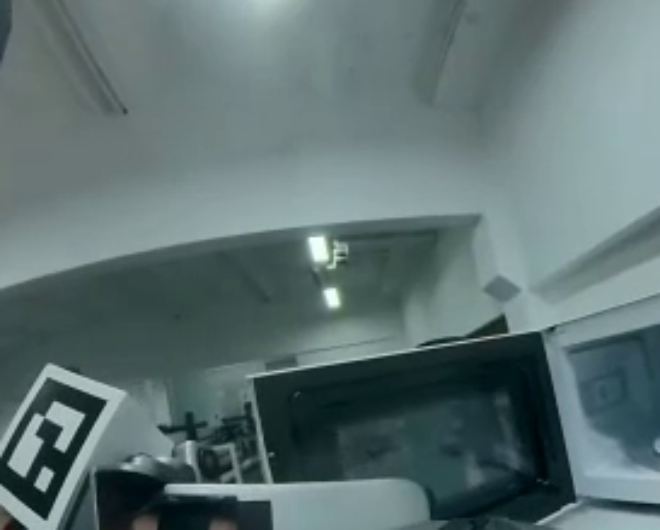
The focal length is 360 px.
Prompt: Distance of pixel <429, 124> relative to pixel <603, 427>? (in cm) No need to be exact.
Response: 278 centimetres

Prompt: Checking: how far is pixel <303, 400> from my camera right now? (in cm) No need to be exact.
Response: 34 centimetres

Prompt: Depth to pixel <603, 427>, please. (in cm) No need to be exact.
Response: 39 centimetres

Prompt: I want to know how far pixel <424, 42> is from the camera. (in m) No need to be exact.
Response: 2.48 metres

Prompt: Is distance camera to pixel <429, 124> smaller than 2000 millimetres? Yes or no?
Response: no

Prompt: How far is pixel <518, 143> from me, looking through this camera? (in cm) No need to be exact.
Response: 218 centimetres

